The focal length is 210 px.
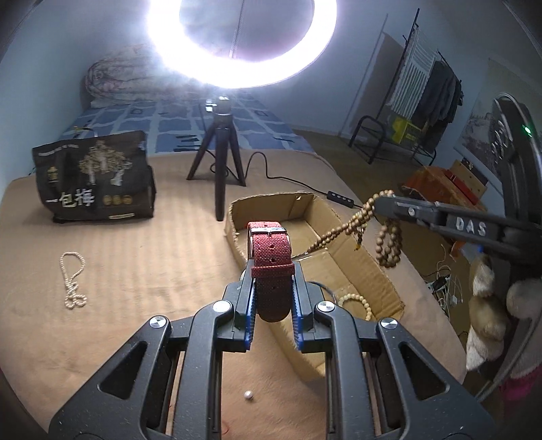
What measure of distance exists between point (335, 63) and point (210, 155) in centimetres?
165.4

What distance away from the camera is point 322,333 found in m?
0.068

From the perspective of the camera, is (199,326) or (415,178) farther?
(415,178)

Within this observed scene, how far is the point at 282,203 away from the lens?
0.353m

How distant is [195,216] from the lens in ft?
1.132

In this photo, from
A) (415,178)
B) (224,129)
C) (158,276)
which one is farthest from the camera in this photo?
(415,178)

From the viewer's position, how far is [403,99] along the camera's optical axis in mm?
1435

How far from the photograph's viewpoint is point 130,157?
0.244m

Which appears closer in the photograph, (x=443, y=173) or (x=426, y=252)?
(x=426, y=252)

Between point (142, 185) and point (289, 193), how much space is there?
0.236m

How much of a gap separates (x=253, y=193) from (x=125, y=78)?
34.76 inches

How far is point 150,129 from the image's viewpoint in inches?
22.10

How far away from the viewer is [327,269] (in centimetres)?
32.4

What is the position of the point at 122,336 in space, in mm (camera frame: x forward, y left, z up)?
(168, 179, -147)

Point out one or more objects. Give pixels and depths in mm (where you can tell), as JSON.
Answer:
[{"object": "cream bead bracelet", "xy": [355, 301]}, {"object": "pearl necklace", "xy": [71, 281]}, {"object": "black printed bag", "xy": [95, 183], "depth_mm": 236}, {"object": "open cardboard box", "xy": [369, 267], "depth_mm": 287}, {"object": "loose pearl", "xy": [248, 395]}, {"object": "tripod", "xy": [220, 169], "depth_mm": 331}]

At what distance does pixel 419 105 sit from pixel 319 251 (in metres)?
2.256

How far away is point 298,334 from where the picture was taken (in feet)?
0.227

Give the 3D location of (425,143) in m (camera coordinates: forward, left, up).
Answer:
(1.896, -1.831, 0.846)
